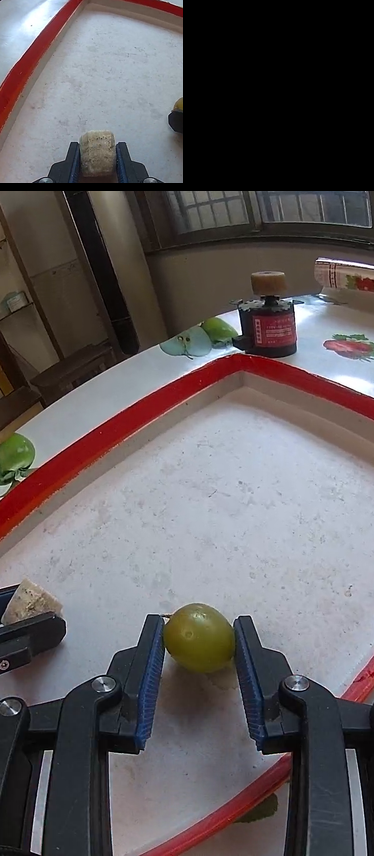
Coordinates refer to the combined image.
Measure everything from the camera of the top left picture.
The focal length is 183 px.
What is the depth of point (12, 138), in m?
0.130
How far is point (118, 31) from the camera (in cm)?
21.4
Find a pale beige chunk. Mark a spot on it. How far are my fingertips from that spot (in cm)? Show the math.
Where the fingertips would meet: pixel (96, 148), depth ≈ 13.1 cm
Pale beige chunk: pixel (97, 157), depth ≈ 10.4 cm
Forward = object depth - fingertip depth = 10.4 - 13.1 = -2.7 cm
Right of the fingertips ≈ 0.1 cm
Down from the fingertips ≈ -0.1 cm
Distance = √(forward² + right² + down²) = √((-2.7)² + 0.1² + (-0.1)²) = 2.7 cm
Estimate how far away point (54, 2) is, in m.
0.249
